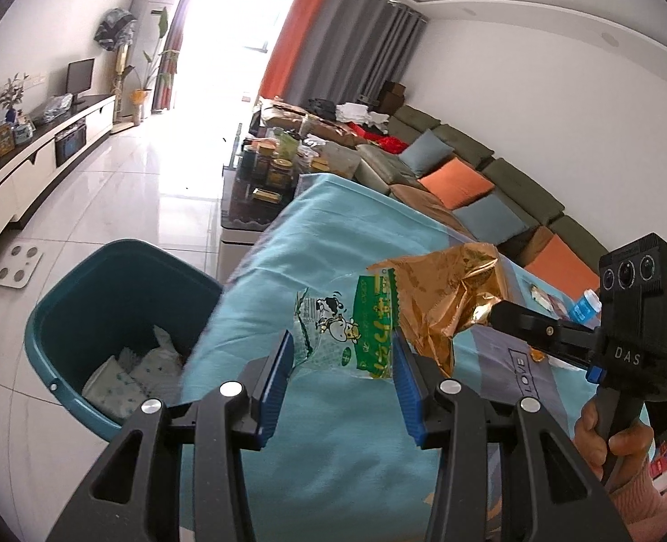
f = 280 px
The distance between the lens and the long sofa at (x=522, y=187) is 57.8 in.
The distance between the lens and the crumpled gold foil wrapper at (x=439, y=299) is 6.9 in.
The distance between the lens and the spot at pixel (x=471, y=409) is 2.5 in.
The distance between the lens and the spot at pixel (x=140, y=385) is 9.8 in.
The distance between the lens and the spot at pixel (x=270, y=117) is 73.4 in.
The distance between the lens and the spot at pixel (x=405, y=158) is 82.5 in.
